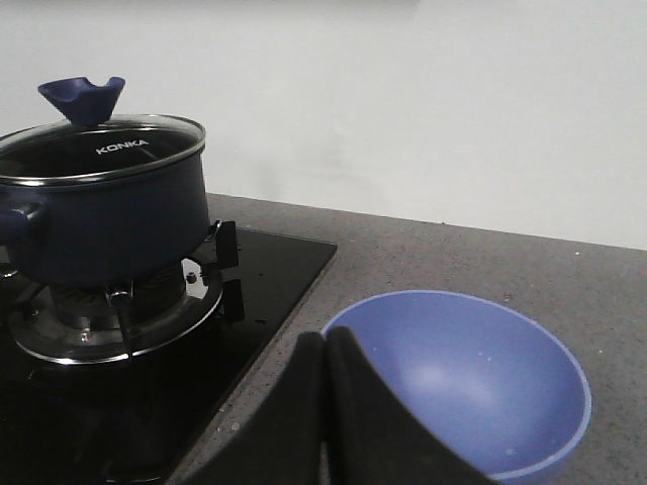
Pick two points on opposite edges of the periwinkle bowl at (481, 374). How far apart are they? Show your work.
True size ≈ 14.7 cm
Edges: (384, 294), (573, 451)
Size in the image = √((573 - 384)² + (451 - 294)²) = 246 px
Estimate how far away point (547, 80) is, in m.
0.526
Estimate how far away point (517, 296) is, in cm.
46.7
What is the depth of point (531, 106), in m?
0.541
